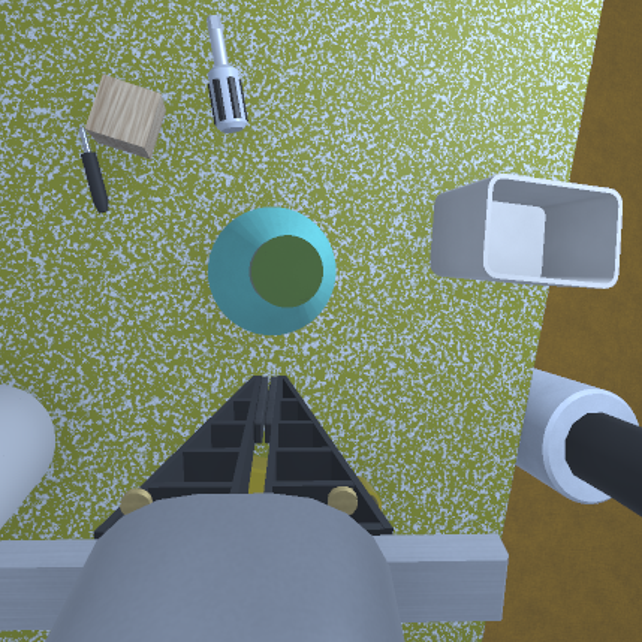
Which direction and how far sideways to align the fingertips with the cube in centimetres? -> left by 9.9
the move, not forward, that aims the claw at the bin at (529, 232) in centimetres? -> right by 19.3; up by 0.1
how far is the screwdriver away from the gripper tips
Answer in centimetres. Just the number. -> 24.9
need to line up on the plug, how much each way
Answer in centimetres. -> left by 12.8; up by 5.2
